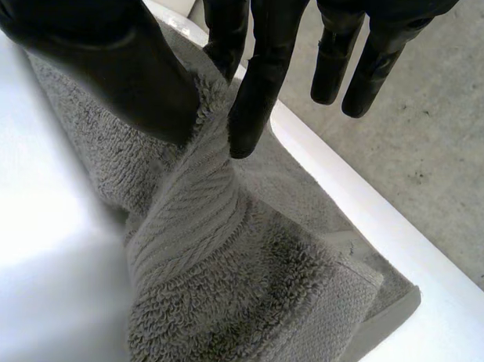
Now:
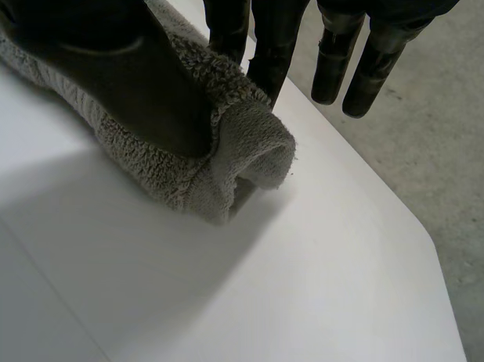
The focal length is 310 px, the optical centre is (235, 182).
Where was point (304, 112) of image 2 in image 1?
[441, 271]
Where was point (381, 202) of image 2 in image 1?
out of view
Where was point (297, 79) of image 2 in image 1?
[424, 227]
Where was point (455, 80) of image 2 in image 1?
out of view
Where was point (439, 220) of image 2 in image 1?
out of view
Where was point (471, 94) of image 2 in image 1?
out of view
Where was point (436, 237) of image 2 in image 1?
out of view
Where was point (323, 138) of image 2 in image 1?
[469, 303]
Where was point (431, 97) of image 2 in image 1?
out of view
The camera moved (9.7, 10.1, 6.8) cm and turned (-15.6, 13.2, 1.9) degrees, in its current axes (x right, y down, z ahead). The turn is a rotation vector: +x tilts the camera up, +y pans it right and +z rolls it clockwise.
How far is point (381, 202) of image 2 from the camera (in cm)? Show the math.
In image 1: out of view, so can't triangulate
Depth by eye ≈ 47.3 cm
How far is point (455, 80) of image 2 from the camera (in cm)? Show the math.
In image 1: out of view, so can't triangulate
Depth by eye ≈ 47.3 cm
